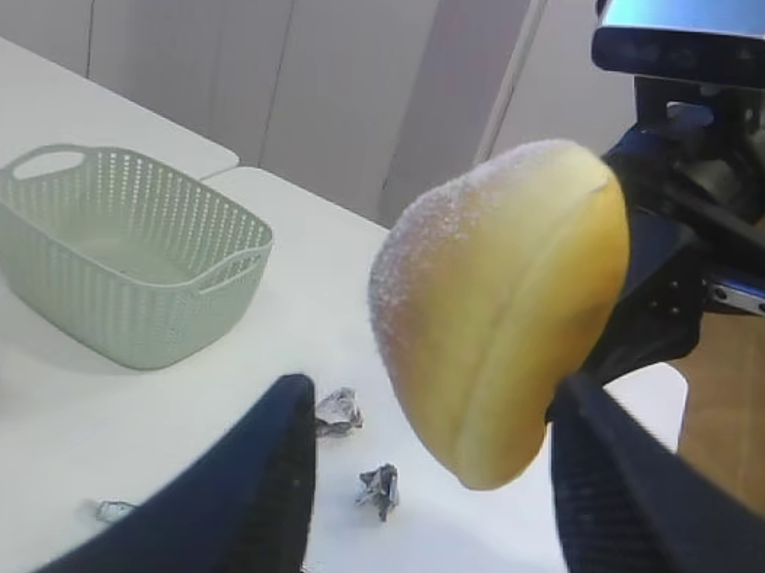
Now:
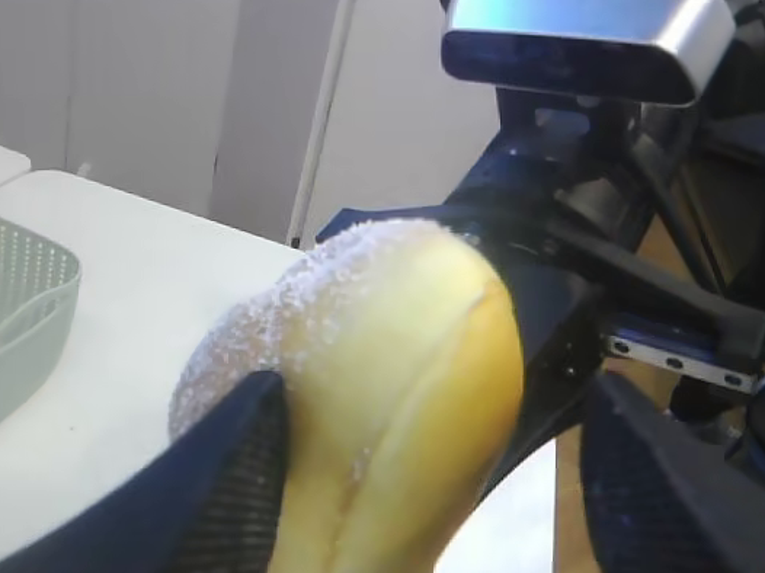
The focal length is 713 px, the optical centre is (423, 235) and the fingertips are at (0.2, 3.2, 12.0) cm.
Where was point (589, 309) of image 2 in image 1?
[695, 255]
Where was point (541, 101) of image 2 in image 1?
[672, 91]
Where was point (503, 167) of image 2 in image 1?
[634, 141]
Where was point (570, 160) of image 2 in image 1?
[693, 143]
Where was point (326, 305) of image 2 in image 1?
[495, 183]
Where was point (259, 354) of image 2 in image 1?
[446, 216]
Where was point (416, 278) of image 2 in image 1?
[558, 167]
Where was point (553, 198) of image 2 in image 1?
[672, 167]
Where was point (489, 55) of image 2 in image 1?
[630, 48]
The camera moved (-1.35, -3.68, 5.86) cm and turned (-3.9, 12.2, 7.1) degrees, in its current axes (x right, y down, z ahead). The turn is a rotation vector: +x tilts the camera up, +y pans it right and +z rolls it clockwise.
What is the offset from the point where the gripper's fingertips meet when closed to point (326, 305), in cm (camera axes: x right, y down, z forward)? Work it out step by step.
In image 1: (495, 183)
Lens distortion: small
Without the rotation = (495, 183) rotated by (3.9, -12.2, -7.1) degrees = (333, 135)
Parallax in y = 135 - 305 = -170 px
Pixels from centre = 135 - 235 = -100 px
Depth = (focal length · move down - pixels from centre · move ahead) / parallax = (713 · (-3.68) - (-100) · 5.86) / (-170) = (-2623.84 - (-586)) / (-170) = -2037.84 / (-170) = 12.0 cm
Right of the camera = (x - centre x) · depth / focal length = (326 - 423) · 12.0 / 713 = -1.6 cm
Down from the camera = (y - centre y) · depth / focal length = (305 - 235) · 12.0 / 713 = 1.2 cm
Offset = (right, down, depth) - fingertips = (-1.6, 1.2, 12.0) - (0.2, 3.2, 12.0) = (-1.8, -2.0, 0.0) cm
Between the fingers? no
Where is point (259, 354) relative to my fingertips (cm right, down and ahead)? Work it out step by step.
In image 1: (446, 216)
Lens distortion: small
Without the rotation = (446, 216) rotated by (3.9, -12.2, -7.1) degrees = (287, 173)
Parallax in y = 173 - 354 = -181 px
Pixels from centre = 173 - 235 = -62 px
Depth = (focal length · move down - pixels from centre · move ahead) / parallax = (713 · (-3.68) - (-62) · 5.86) / (-181) = (-2623.84 - (-363.32)) / (-181) = -2260.52 / (-181) = 12.5 cm
Right of the camera = (x - centre x) · depth / focal length = (259 - 423) · 12.5 / 713 = -2.9 cm
Down from the camera = (y - centre y) · depth / focal length = (354 - 235) · 12.5 / 713 = 2.1 cm
Offset = (right, down, depth) - fingertips = (-2.9, 2.1, 12.5) - (0.2, 3.2, 12.0) = (-3.1, -1.1, 0.5) cm
Between the fingers? maybe
